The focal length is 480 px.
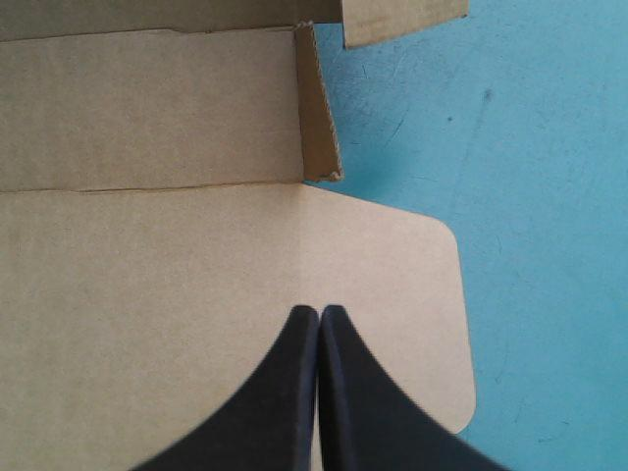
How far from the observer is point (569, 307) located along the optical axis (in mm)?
309

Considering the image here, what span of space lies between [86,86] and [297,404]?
32.8 cm

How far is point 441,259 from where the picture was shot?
32.0 cm

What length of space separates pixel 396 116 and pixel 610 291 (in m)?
0.18

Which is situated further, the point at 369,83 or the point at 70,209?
the point at 369,83

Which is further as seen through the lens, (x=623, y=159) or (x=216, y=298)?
(x=623, y=159)

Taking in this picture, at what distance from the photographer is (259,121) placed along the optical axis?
339 millimetres

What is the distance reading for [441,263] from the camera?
31.9cm

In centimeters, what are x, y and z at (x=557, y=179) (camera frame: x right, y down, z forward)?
(17.2, -2.4, 34.2)

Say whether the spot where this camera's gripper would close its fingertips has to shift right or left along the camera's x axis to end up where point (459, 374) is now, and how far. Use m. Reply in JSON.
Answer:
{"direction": "right", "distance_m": 0.087}

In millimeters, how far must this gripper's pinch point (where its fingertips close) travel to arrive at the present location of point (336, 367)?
33

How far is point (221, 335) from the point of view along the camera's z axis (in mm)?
302

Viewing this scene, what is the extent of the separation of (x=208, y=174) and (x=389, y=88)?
15.2 centimetres

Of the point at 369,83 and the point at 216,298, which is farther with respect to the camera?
the point at 369,83

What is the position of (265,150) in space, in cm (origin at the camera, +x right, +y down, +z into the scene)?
(-3.3, -4.3, 33.6)

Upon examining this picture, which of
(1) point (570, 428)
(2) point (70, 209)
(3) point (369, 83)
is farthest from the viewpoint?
(3) point (369, 83)

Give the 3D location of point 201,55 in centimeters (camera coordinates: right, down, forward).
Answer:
(-7.8, -11.1, 34.3)

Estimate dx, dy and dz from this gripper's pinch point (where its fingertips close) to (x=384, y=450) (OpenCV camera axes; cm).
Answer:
(0.8, -0.1, -5.9)

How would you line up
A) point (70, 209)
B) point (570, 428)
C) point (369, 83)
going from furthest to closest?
point (369, 83) > point (70, 209) > point (570, 428)

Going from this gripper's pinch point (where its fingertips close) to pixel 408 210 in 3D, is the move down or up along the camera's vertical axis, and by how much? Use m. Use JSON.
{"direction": "up", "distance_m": 0.034}

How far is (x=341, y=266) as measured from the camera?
31.7 cm

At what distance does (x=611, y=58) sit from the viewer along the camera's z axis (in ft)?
1.25

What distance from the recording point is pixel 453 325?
0.998 feet

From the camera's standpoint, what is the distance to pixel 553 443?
0.917 ft

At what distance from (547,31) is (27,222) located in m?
0.41

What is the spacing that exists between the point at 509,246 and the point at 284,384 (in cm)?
27.7

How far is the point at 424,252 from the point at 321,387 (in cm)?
23.3
